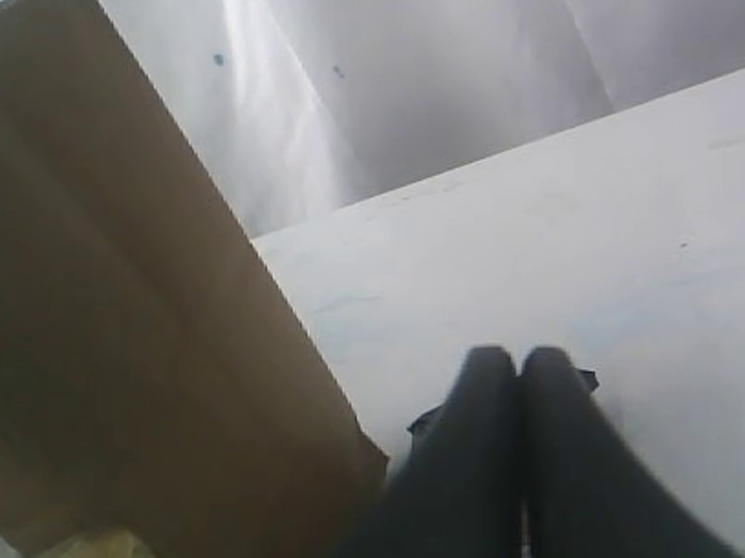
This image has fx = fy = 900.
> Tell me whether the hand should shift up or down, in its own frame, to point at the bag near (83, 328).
down
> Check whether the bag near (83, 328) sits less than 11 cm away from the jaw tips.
no
